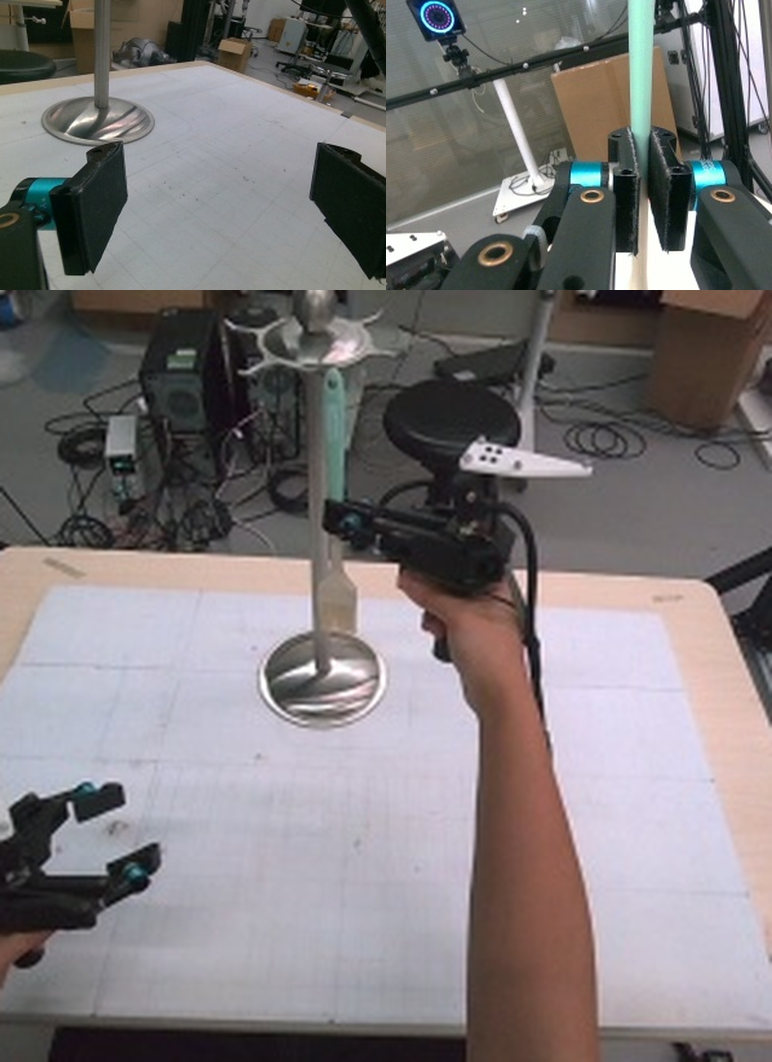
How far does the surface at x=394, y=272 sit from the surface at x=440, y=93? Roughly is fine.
84cm.
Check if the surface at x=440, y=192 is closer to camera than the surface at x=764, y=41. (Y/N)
N.
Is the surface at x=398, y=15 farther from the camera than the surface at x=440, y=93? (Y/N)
Y.
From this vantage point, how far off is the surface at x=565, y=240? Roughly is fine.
6cm.
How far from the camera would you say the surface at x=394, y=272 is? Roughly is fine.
31cm.
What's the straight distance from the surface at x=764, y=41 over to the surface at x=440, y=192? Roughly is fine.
297cm.
